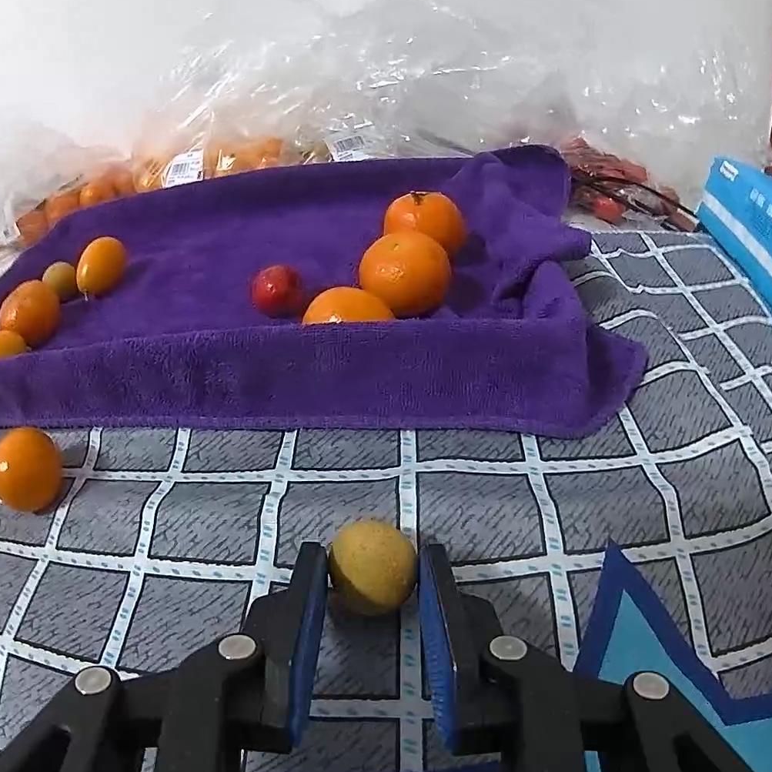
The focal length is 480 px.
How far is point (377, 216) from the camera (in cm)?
28.1
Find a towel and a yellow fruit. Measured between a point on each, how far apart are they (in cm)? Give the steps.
Towel: pixel (241, 385), depth ≈ 16.0 cm
Yellow fruit: pixel (372, 566), depth ≈ 11.2 cm
Difference in the image plane ≈ 6.7 cm
Depth difference = 16.0 - 11.2 = 4.8 cm
Straight-line distance = sqrt(difference in the image plane^2 + depth difference^2) = sqrt(6.7^2 + 4.8^2) = 8.2 cm
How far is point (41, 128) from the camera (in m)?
0.30
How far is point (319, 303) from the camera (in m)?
0.17
